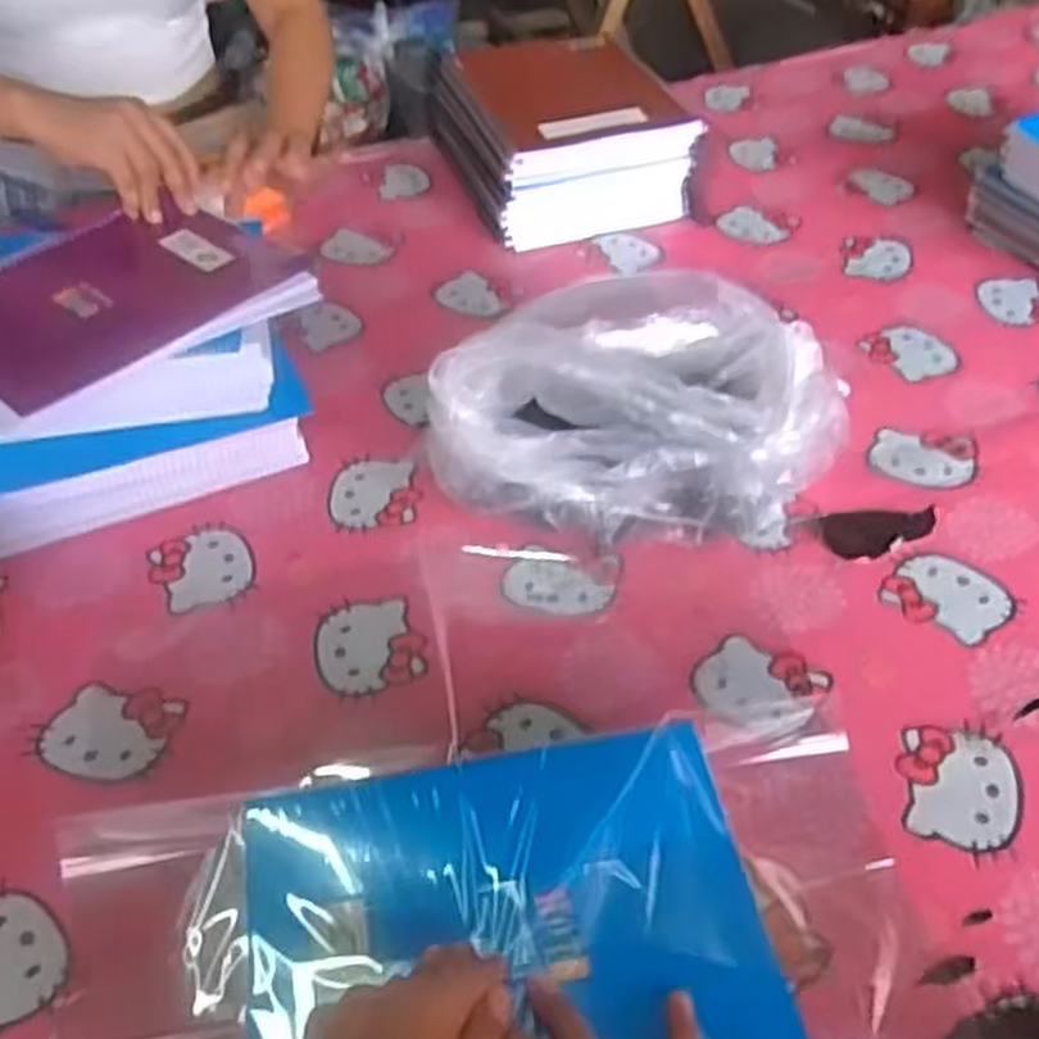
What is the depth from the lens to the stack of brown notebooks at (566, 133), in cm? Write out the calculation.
Opposite edges: (429, 128), (706, 128)
Real span parallel to the image plane ≈ 30.6 cm
Span in the image = 706 - 429 = 277 px
Focal length ≈ 1020 px
Depth = focal length · real span / span in the image = 1020 · 30.6 / 277 = 112.7 cm
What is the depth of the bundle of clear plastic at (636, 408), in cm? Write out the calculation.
Opposite edges: (427, 410), (846, 405)
Real span parallel to the image plane ≈ 32.4 cm
Span in the image = √((846 - 427)² + (410 - 405)²) = 419 px
Depth = focal length · real span / span in the image = 1020 · 32.4 / 419 = 78.9 cm
